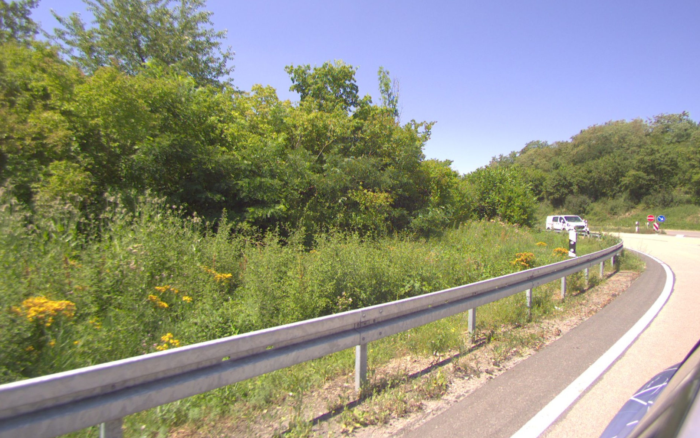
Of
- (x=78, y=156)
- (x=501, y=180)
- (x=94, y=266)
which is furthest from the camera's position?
(x=501, y=180)

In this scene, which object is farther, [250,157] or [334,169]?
[334,169]

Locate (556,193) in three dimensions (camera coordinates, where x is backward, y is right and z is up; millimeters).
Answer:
(-77753, 43367, 5177)

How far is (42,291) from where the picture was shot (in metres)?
4.91

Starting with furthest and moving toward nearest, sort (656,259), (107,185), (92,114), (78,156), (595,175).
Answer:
(595,175) → (656,259) → (78,156) → (107,185) → (92,114)

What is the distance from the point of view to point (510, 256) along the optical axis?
10789mm

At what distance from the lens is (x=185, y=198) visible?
1007 centimetres

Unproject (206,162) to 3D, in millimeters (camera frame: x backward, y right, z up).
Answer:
(-9641, -3768, 1423)

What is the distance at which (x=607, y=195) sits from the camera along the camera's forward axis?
6778 cm

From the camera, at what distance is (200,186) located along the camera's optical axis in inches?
387

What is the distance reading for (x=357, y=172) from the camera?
11.9 metres

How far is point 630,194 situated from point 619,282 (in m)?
69.1

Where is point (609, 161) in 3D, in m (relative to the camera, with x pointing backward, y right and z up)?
(-67.52, 47.33, 10.01)

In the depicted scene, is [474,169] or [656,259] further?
[474,169]

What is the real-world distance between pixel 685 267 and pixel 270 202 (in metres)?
12.9

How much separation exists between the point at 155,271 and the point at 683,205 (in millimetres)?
68476

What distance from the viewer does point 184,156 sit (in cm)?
1033

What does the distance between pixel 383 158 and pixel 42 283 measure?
48.7 feet

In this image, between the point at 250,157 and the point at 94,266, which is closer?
the point at 94,266

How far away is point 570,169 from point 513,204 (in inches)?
2410

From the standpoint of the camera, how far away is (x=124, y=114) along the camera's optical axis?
314 inches

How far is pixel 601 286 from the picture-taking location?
28.5ft

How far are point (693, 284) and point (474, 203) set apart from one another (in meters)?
21.4
